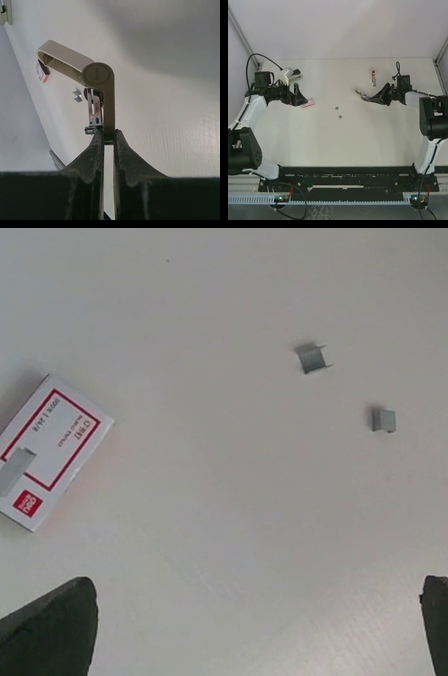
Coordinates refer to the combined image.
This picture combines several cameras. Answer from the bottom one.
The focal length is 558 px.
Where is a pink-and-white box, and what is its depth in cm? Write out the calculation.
Location: (38, 449)
Endpoints: (5, 429), (72, 479)
Apparent size = sqrt((72 - 5)**2 + (479 - 429)**2) = 84 px
Physical size ~ 3.8 cm
Depth = focal length * physical size / apparent size = 558 * 3.8 / 84 = 25.2 cm
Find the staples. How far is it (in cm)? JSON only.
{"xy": [308, 357], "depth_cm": 33.9}
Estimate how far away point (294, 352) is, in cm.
33.6
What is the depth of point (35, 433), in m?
0.263
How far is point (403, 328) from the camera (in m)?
0.371
